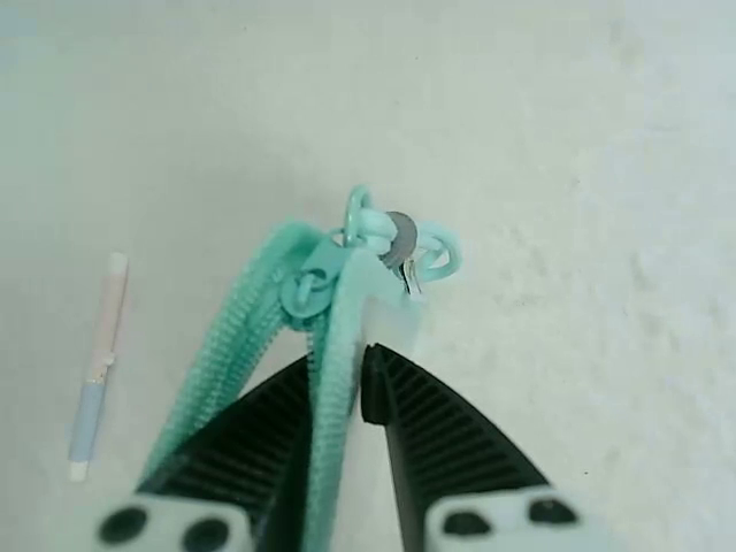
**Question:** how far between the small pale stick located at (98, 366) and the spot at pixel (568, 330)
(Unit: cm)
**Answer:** 27.1cm or so.

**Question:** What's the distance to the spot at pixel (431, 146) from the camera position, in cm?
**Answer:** Looks like 28.5cm.

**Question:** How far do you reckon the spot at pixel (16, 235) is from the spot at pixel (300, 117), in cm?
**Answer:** approx 19.7cm

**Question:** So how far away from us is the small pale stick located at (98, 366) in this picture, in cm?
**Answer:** Depth: 31.3cm.

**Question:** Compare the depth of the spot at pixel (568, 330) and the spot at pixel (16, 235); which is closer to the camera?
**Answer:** The spot at pixel (568, 330) is the nearer one.

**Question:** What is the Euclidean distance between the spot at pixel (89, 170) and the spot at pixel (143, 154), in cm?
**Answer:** ~3.8cm

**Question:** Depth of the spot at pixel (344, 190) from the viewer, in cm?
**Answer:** About 29.3cm.

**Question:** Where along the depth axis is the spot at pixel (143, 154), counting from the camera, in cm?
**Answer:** Close to 31.5cm.

